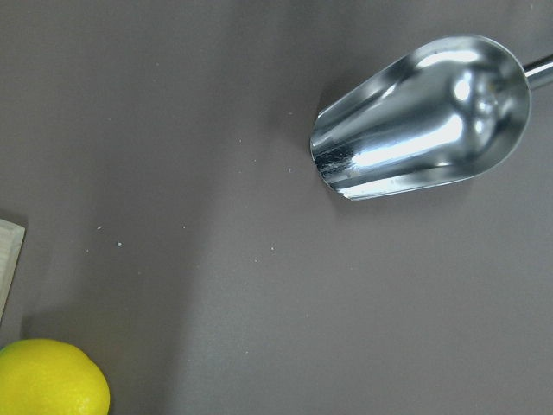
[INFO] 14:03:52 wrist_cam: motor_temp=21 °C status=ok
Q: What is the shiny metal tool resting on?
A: A plain grey surface
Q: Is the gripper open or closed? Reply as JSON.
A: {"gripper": "unknown", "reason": "no gripper fingers are clearly visible"}
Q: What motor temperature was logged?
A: 21 °C
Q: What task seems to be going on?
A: No clear task is visible; a few items are just lying on a grey surface.
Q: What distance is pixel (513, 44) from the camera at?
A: 30.2 cm.
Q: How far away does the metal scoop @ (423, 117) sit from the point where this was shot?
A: 28.2 cm.
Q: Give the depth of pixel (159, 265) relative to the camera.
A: 30.9 cm.
